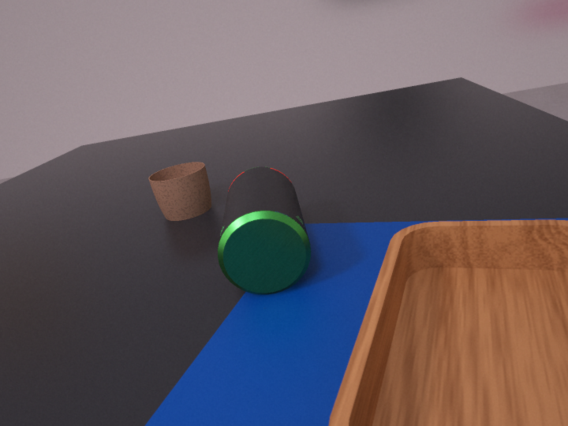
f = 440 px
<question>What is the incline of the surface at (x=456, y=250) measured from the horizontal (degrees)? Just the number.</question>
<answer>90</answer>
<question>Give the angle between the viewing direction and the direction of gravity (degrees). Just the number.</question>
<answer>68</answer>
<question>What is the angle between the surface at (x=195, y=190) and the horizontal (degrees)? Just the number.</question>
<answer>87</answer>
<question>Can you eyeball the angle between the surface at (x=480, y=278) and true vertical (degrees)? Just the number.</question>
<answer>90</answer>
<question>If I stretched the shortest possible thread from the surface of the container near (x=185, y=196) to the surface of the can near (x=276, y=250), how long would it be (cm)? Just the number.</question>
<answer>9.4</answer>
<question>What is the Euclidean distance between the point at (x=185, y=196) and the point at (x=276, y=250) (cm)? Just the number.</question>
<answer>22.0</answer>
